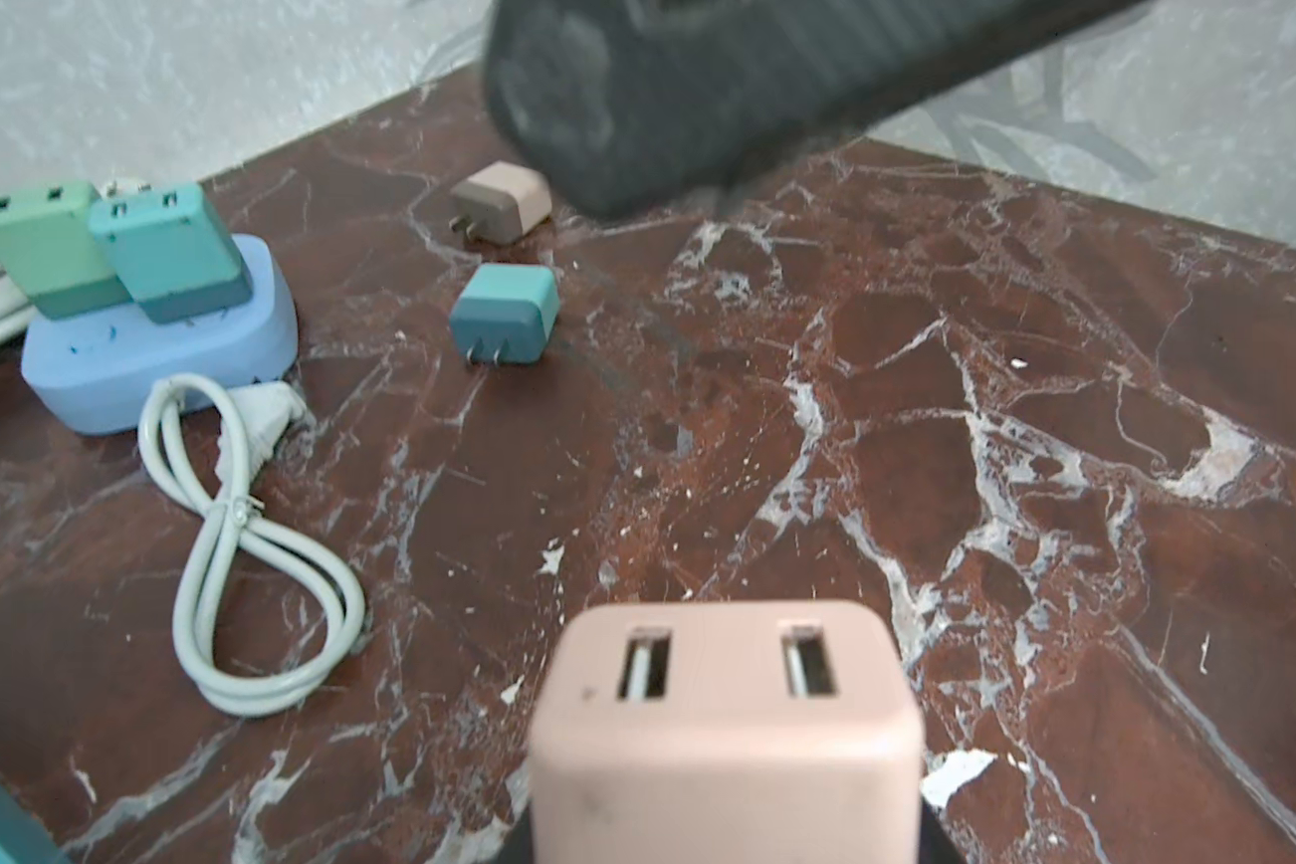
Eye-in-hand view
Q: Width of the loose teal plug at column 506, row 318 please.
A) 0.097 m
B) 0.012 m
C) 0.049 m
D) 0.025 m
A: C)
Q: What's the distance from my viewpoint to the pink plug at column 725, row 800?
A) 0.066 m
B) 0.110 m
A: A)
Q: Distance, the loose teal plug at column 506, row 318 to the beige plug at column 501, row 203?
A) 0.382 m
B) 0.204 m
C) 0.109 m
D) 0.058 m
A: C)
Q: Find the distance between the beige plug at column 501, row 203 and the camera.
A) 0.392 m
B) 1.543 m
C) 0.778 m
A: A)
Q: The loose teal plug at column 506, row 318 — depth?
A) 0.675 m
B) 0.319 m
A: B)
